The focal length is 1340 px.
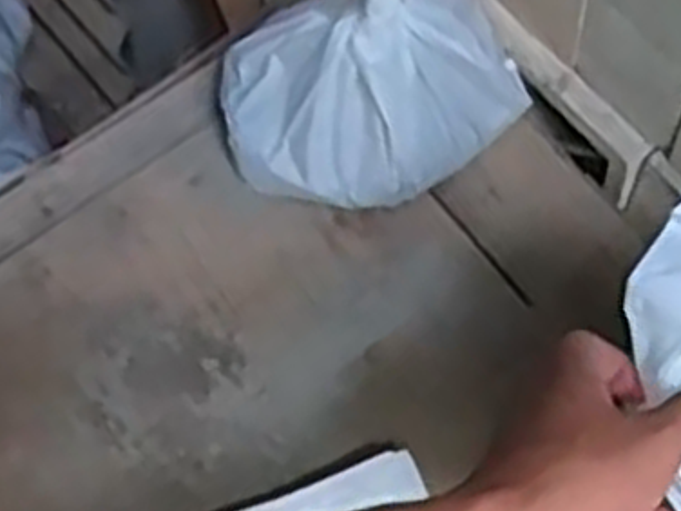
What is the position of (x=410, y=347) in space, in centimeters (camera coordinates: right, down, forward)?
(5.1, 6.7, 97.2)

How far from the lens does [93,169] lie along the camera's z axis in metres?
1.05

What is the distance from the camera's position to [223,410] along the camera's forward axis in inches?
37.95

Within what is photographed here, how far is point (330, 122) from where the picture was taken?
0.96 m

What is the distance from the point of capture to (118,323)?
1.00m

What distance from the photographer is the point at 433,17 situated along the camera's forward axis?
93.7cm

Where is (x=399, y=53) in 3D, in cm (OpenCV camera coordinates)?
(4.1, -13.9, 93.3)

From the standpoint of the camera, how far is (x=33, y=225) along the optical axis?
1.04 m

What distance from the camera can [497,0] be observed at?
42.70 inches

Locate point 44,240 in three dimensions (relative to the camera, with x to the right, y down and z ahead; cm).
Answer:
(-22.7, -1.1, 103.4)

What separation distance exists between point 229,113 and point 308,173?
0.247 ft

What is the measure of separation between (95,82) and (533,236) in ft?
3.17

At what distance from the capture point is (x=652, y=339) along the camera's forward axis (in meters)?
0.59

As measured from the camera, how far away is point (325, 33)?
948 mm

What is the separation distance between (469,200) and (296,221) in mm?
134

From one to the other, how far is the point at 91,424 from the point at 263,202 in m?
0.21

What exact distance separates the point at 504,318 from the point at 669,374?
392 mm

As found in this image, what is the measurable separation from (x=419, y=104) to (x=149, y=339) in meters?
0.26
